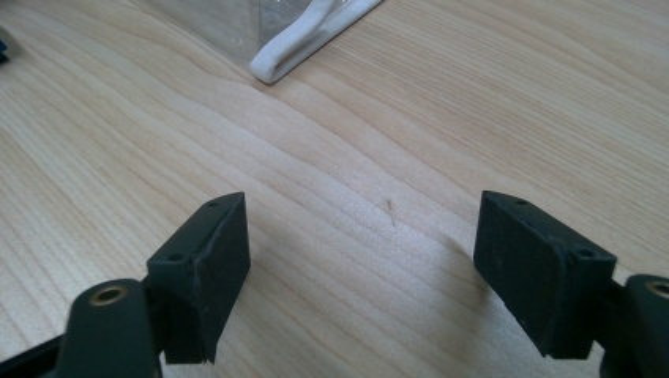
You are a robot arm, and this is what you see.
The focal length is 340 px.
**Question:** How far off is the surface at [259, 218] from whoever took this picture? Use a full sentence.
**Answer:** Along the camera's viewing axis, the surface at [259, 218] is 11.1 centimetres out.

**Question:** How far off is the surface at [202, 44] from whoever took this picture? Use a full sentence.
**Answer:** Along the camera's viewing axis, the surface at [202, 44] is 15.4 centimetres out.

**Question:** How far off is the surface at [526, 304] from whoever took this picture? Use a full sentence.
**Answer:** Along the camera's viewing axis, the surface at [526, 304] is 7.1 centimetres out.

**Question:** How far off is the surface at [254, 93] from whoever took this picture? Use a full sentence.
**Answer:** Along the camera's viewing axis, the surface at [254, 93] is 13.9 centimetres out.

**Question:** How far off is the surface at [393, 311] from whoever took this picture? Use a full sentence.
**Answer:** Along the camera's viewing axis, the surface at [393, 311] is 9.8 centimetres out.

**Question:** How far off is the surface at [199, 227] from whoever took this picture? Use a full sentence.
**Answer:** Along the camera's viewing axis, the surface at [199, 227] is 7.1 centimetres out.

